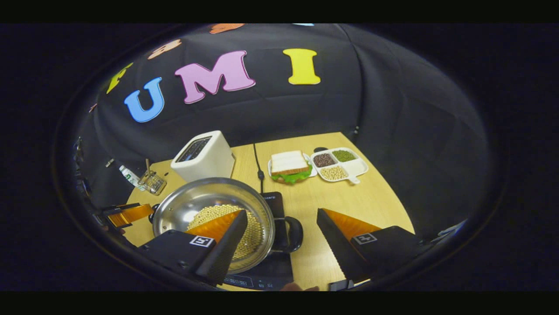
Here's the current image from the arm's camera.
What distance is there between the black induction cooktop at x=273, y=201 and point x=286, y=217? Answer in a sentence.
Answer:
I get 2.0 in.
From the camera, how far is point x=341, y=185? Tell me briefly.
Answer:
About 11.9 in from the camera.
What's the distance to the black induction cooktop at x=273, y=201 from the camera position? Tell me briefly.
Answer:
Roughly 10.5 in.
